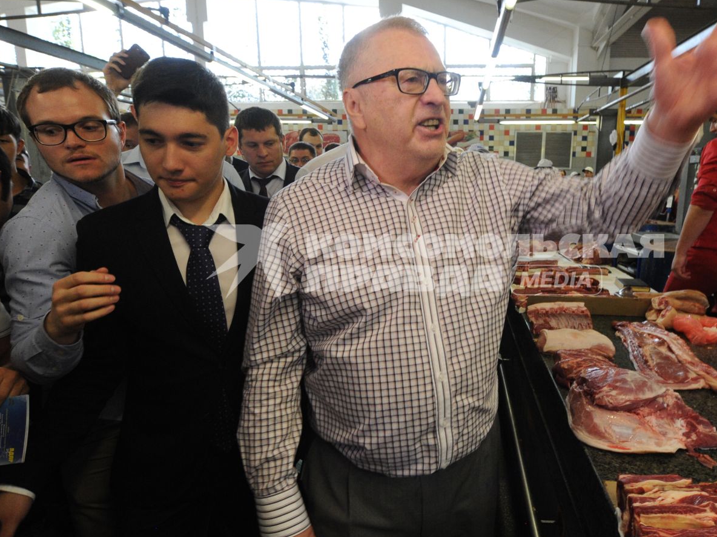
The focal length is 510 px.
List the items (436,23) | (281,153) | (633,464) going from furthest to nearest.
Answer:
(436,23), (281,153), (633,464)

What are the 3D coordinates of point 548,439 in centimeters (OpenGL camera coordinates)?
(81, -73, -209)

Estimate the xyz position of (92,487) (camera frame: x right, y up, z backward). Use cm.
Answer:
(-90, -76, -195)

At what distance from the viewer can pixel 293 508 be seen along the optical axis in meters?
1.59

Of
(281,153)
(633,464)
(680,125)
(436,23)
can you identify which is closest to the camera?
(680,125)

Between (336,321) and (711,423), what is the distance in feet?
4.29

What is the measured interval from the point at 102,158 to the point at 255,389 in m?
1.09

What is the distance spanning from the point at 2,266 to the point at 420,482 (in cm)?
190

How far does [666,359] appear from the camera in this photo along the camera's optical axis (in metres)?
2.04

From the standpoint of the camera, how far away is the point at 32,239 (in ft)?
6.06

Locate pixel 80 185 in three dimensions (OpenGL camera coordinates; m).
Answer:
(-1.01, 0.31, -2.07)

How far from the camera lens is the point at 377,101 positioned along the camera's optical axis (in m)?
1.50

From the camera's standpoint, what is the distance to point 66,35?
17.1 meters

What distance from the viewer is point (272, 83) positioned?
9065 mm

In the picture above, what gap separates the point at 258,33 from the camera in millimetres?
16212

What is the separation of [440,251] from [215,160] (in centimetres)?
83

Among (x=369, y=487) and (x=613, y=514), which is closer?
(x=613, y=514)

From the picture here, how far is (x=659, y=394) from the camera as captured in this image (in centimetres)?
168

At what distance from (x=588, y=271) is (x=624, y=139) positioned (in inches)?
380

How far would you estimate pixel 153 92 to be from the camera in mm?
1750

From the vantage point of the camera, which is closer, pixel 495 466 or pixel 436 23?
pixel 495 466

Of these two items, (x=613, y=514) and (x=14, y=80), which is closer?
(x=613, y=514)

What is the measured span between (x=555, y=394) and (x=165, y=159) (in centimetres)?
165
